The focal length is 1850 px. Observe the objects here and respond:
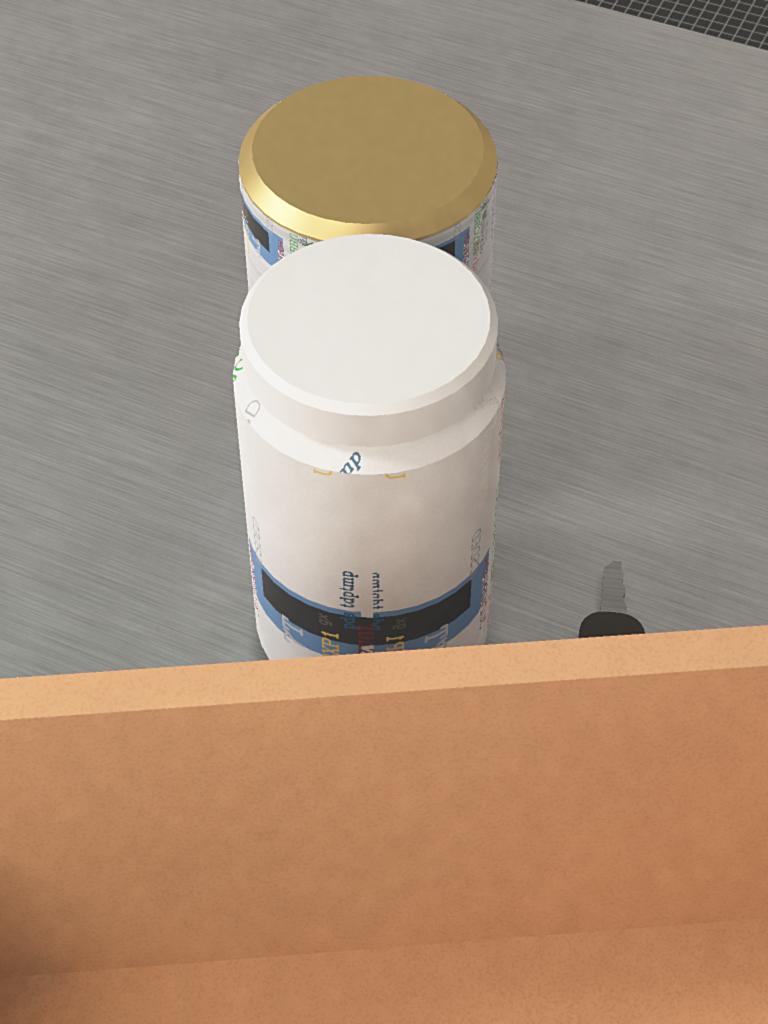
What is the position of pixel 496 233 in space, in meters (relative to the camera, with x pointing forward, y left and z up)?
(0.666, -0.041, 0.100)

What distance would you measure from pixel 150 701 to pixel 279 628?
0.417 ft

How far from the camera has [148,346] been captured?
0.630 m

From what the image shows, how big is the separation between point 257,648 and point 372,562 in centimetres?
8.5

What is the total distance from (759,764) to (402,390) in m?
0.121

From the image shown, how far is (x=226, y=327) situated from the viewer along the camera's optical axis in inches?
25.03

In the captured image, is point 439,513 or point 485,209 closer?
point 439,513

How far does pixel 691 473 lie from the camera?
59.2cm

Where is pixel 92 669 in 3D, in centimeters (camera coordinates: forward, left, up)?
(54.4, 8.6, -4.6)

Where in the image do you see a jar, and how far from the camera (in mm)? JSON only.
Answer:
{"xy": [370, 448], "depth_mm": 449}

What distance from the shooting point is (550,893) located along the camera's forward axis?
0.467 meters

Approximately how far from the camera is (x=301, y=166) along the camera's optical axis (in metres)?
0.520

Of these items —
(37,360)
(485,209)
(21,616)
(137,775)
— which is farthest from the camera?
(37,360)

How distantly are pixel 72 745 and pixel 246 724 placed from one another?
0.038 m

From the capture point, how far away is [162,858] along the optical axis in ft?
1.437

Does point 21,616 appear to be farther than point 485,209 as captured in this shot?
Yes

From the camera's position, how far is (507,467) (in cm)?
59.4

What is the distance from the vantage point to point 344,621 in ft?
1.629
